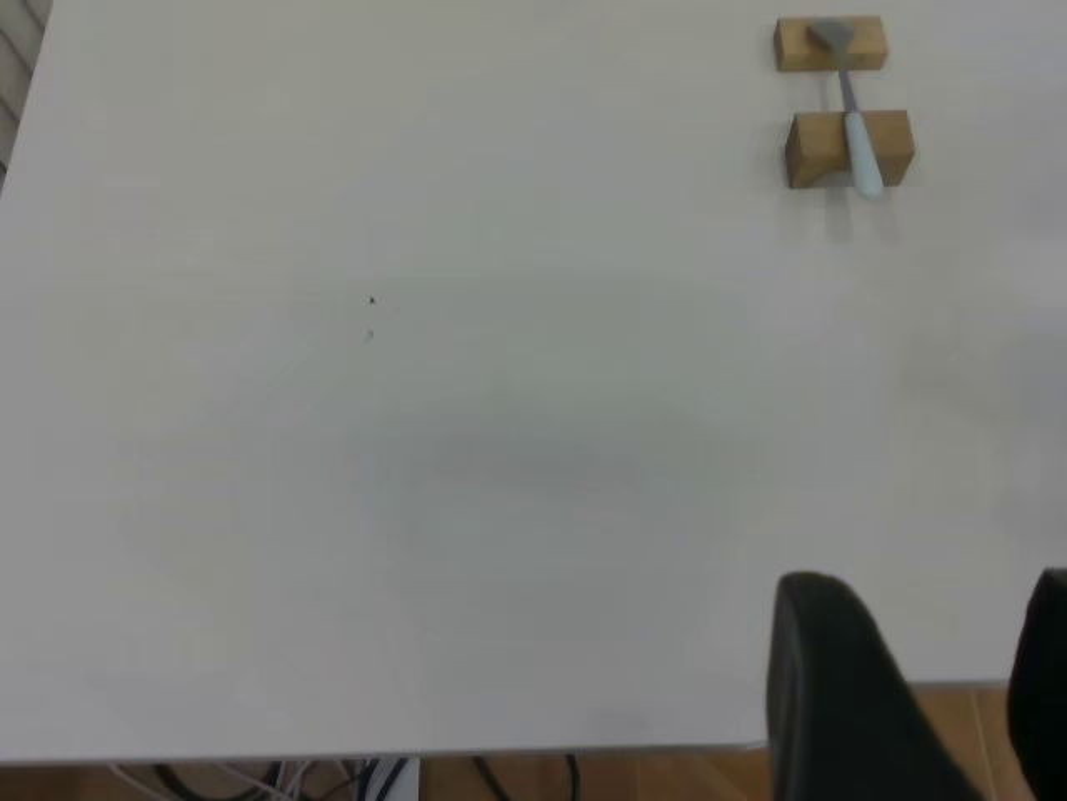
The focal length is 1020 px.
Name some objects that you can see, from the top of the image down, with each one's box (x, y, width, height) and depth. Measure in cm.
wooden block: [774, 17, 115, 55]; 59.1 cm
small grey spatula: [810, 18, 74, 182]; 58.9 cm
wooden block: [785, 110, 130, 79]; 53.9 cm

